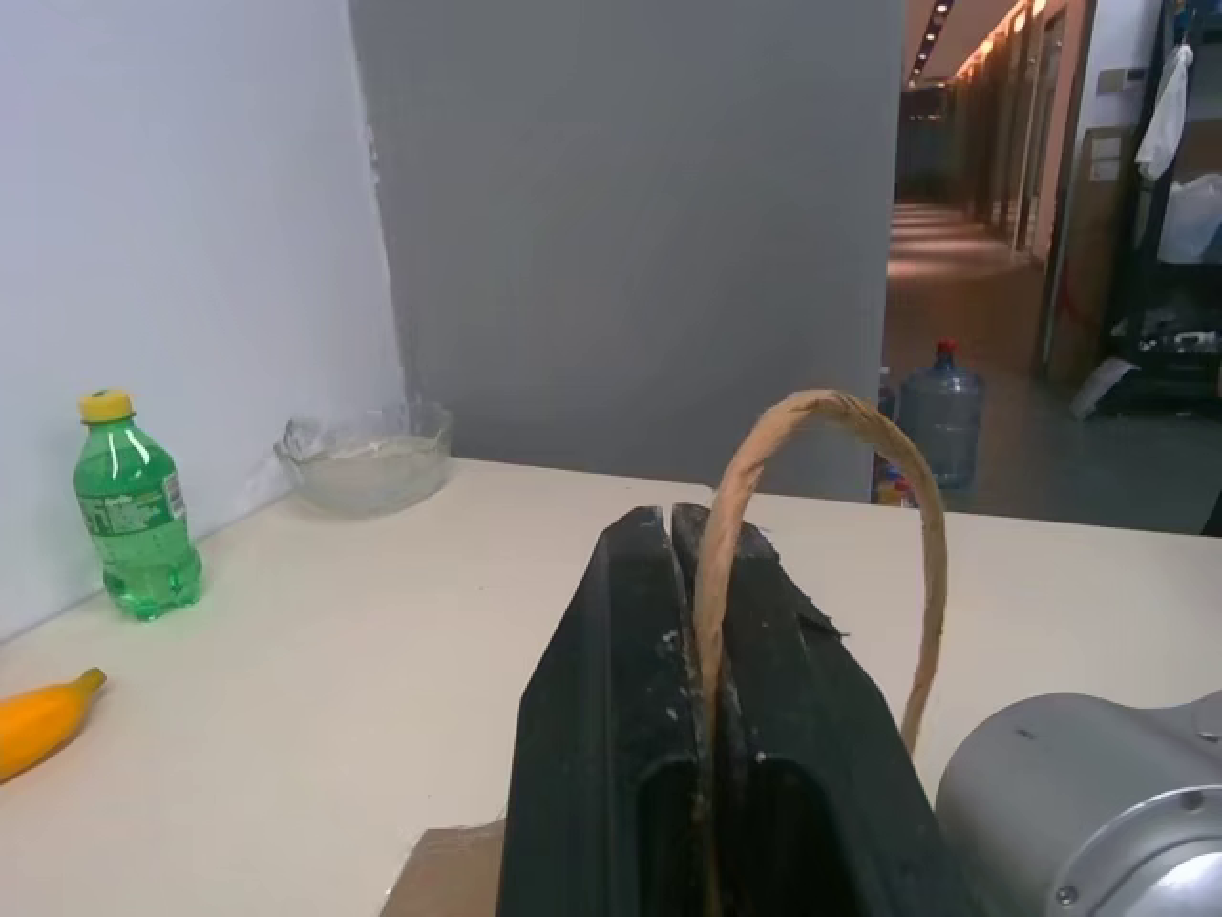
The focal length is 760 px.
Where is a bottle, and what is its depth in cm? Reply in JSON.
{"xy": [125, 478], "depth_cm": 49.2}
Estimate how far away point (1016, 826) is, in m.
0.188
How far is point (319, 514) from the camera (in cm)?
68.5
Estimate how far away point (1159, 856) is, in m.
0.167
